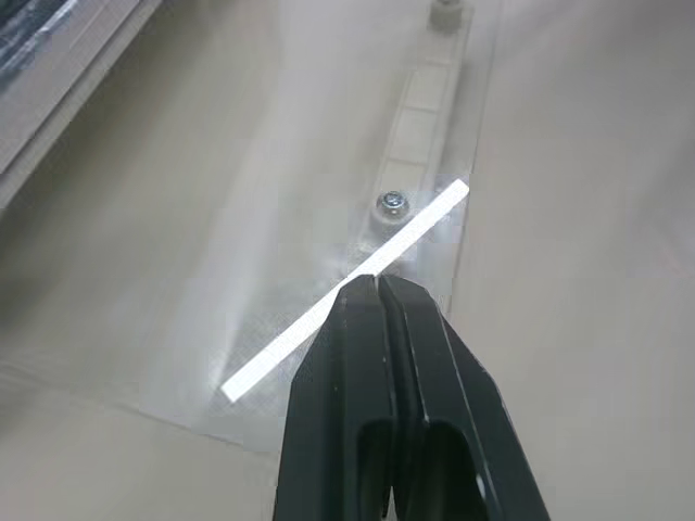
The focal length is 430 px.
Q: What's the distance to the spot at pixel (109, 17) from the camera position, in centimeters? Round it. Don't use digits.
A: fourteen centimetres
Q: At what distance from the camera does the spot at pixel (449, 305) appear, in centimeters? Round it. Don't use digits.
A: twelve centimetres
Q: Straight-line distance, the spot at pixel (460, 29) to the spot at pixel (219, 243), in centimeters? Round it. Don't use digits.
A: fourteen centimetres
